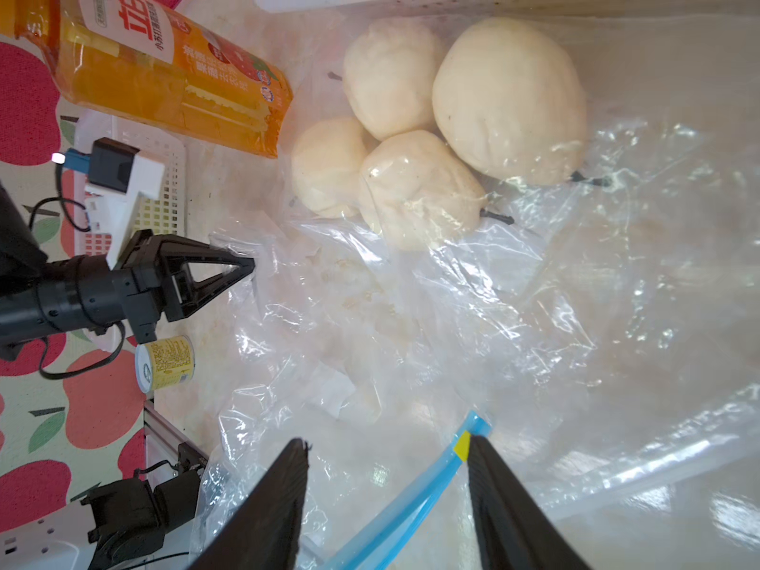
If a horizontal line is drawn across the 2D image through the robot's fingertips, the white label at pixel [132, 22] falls above it.
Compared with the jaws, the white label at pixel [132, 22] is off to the left.
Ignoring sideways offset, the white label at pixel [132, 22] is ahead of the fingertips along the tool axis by 230 mm.
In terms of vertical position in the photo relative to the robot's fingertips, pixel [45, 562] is further down.
